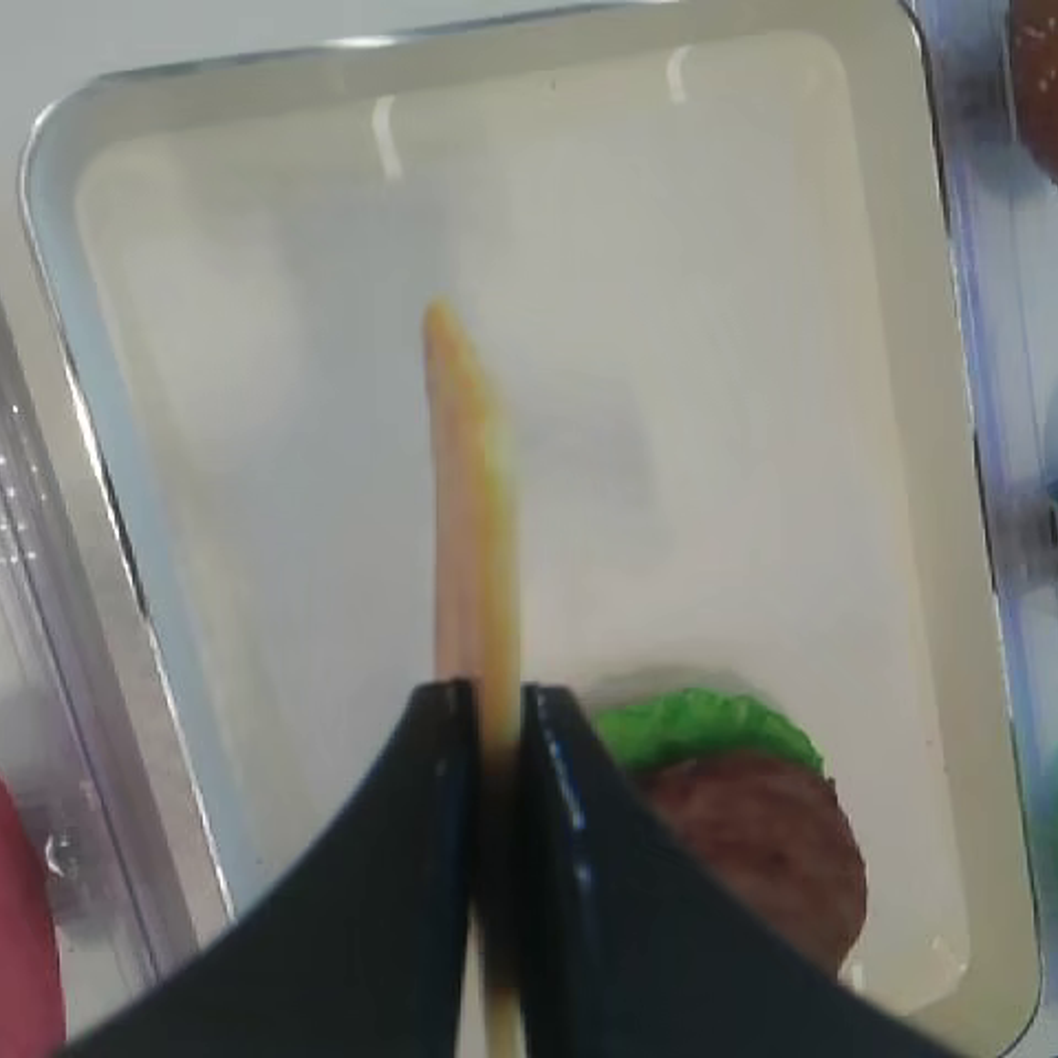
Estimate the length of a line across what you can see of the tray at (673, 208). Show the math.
Physical size ≈ 25.6 cm
Opposite edges: (149, 613), (980, 507)
Size in pixels = √((980 - 149)² + (613 - 507)²) = 838 px
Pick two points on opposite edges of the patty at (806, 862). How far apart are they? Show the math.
Physical size ≈ 6.9 cm
Opposite edges: (702, 759), (863, 919)
Size in pixels = √((863 - 702)² + (919 - 759)²) = 227 px
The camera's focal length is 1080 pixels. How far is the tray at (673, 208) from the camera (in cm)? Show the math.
Distance from the camera = focal length · physical size / size in pixels = 1080 · 25.6 / 838 = 33.0 cm
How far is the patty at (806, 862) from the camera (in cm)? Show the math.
Distance from the camera = focal length · physical size / size in pixels = 1080 · 6.9 / 227 = 32.8 cm
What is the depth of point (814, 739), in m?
0.362
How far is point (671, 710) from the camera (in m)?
0.320
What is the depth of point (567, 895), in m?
0.077
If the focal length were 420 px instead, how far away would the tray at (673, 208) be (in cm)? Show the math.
Distance from the camera = focal length · physical size / size in pixels = 420 · 25.6 / 838 = 12.8 cm
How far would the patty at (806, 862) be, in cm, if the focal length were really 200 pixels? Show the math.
Distance from the camera = focal length · physical size / size in pixels = 200 · 6.9 / 227 = 6.1 cm
